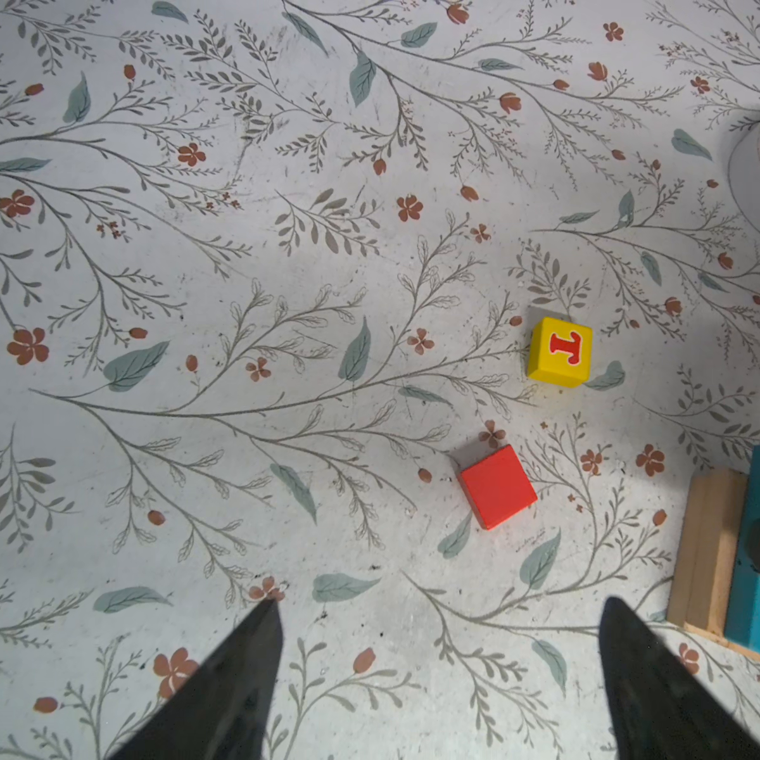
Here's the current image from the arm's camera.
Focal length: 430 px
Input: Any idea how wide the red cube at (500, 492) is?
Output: 3.1 cm
